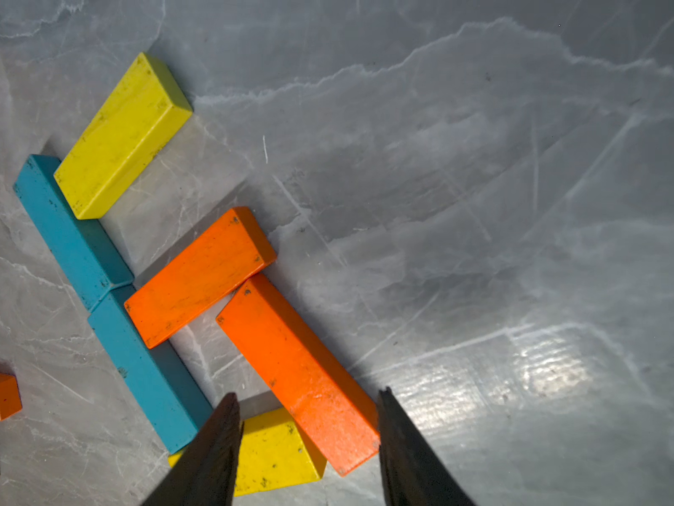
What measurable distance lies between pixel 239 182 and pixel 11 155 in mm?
180

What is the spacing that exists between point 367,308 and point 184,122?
12.4 centimetres

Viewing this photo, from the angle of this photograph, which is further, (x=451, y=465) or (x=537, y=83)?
(x=451, y=465)

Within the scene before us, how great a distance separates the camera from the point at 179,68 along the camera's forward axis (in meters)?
0.13

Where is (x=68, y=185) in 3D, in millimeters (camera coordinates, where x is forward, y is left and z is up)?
(144, 151, 35)

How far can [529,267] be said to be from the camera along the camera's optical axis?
0.376 ft

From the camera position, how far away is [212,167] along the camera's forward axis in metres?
0.14

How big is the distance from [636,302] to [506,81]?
0.08 meters

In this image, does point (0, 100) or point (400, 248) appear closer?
point (400, 248)

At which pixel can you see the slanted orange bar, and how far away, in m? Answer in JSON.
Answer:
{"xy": [298, 359], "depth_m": 0.129}

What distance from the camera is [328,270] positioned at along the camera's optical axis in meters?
0.13

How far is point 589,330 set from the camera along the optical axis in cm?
11.4

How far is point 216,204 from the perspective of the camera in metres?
0.14

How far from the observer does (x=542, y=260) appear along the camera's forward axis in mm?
113

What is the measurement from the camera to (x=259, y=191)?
5.30 inches

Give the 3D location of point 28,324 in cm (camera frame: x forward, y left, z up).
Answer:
(19.4, 23.5, -5.1)

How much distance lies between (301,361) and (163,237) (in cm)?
10.2
